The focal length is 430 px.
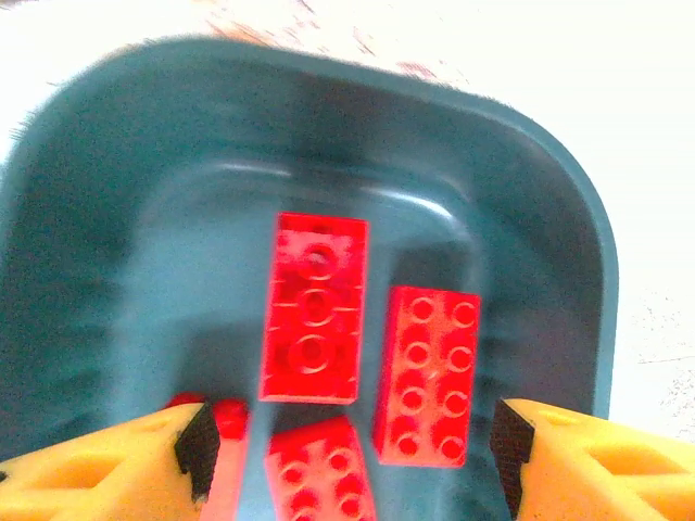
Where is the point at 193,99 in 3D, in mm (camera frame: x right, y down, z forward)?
(-44, -46, 119)

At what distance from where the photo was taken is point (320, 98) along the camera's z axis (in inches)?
4.79

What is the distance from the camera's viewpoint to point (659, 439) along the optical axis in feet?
0.233

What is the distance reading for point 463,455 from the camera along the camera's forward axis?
0.150 meters

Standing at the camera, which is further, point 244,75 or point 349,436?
point 349,436

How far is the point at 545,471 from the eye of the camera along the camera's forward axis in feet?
0.235

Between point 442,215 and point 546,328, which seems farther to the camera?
point 442,215

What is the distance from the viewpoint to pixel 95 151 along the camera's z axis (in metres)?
0.117

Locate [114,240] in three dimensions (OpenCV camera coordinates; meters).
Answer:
(-0.082, -0.007, 0.146)

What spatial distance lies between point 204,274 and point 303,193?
0.050m

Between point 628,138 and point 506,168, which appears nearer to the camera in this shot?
point 506,168

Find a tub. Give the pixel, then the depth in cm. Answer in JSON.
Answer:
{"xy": [543, 217], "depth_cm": 13.6}

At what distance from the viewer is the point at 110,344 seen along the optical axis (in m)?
0.152

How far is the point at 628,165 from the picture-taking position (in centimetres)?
20.2

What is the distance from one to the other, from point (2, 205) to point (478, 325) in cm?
15.8

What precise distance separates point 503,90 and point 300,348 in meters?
0.148

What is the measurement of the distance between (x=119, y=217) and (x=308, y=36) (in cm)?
10.8

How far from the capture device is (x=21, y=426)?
0.115 m
